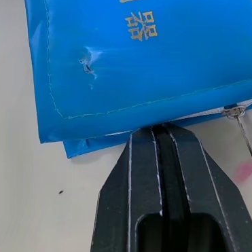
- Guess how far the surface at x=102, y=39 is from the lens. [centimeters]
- 9.3 cm
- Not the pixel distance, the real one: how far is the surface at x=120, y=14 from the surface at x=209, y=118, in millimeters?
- 51 mm
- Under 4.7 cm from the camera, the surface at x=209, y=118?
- nope
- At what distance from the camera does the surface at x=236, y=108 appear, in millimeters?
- 92 mm
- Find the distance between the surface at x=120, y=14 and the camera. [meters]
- 0.096 m
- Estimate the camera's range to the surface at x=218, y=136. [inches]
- 4.0 in
